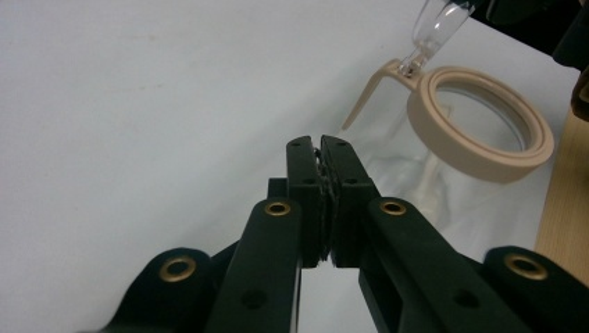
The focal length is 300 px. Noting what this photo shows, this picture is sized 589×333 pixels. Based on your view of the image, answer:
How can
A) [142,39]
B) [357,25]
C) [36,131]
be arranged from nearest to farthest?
[36,131]
[142,39]
[357,25]

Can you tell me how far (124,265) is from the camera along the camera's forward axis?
0.170 meters

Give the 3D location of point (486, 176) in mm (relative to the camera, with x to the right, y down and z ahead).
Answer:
(100, 5, 157)

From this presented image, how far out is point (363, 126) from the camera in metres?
0.283

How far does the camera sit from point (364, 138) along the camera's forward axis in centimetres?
27.5

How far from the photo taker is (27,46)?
25.1cm

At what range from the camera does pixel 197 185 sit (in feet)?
0.687

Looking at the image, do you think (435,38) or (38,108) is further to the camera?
(38,108)

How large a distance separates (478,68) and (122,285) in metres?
0.464

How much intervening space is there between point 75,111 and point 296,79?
0.190m

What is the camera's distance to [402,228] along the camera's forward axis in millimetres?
65

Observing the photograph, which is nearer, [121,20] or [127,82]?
[127,82]

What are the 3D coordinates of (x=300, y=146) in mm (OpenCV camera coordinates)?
(2, -7, 106)

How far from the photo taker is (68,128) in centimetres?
21.4

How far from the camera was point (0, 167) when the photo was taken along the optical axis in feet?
0.616

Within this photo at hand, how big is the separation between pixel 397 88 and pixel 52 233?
0.328 meters

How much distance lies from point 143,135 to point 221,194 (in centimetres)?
7.7

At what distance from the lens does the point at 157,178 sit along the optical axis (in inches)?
8.13

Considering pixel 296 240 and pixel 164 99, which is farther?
pixel 164 99

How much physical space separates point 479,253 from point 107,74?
332mm

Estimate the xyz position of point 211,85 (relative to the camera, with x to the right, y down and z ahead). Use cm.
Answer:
(-7.5, -7.4, 27.2)

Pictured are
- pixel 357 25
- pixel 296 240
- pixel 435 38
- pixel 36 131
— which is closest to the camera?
pixel 296 240

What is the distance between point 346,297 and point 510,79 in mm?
395
